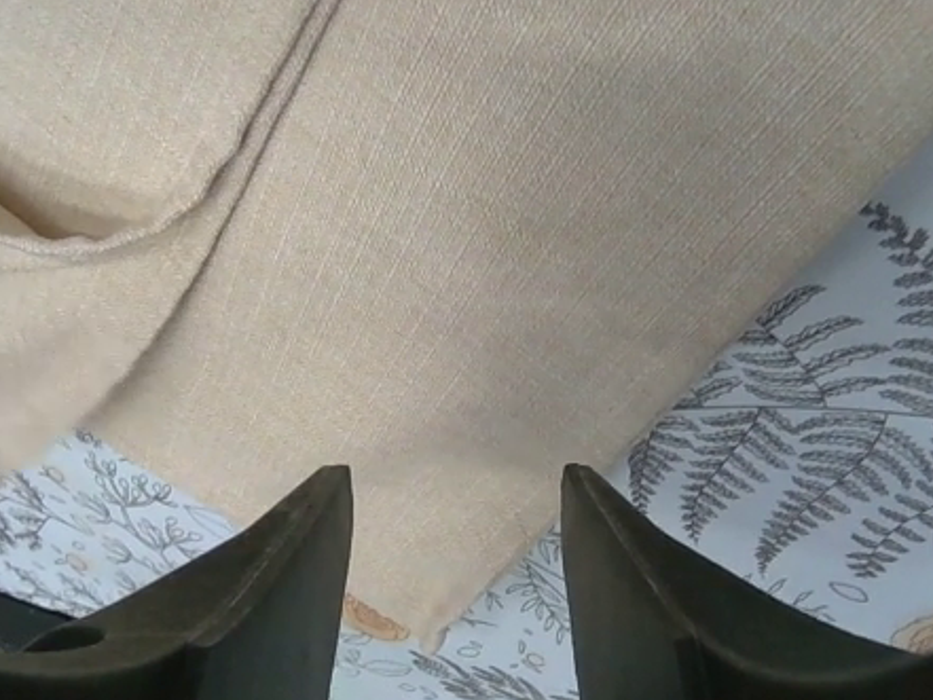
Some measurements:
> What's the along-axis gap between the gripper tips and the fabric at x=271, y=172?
2.8 in.
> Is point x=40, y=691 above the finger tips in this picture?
No.
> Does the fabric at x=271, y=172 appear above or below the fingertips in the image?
Above.
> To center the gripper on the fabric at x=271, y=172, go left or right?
Left.
